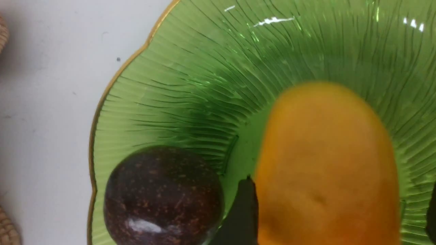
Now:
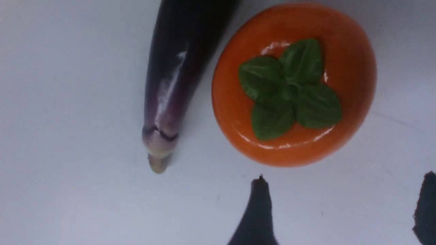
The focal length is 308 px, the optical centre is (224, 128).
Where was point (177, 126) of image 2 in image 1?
out of view
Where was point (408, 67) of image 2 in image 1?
out of view
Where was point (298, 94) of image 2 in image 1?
out of view
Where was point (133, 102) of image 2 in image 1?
out of view
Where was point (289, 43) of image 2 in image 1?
out of view
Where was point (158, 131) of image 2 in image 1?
out of view
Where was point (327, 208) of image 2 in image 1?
out of view
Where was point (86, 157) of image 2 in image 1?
out of view
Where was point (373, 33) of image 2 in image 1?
out of view
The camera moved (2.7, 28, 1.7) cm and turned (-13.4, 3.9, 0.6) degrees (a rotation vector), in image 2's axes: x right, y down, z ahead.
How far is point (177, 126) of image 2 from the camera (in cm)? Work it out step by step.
Same point in image 1: out of view, so can't triangulate
Depth by eye ~ 20.6 cm
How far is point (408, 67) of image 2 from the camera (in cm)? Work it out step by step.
Same point in image 1: out of view, so can't triangulate
Depth by eye ~ 19.1 cm
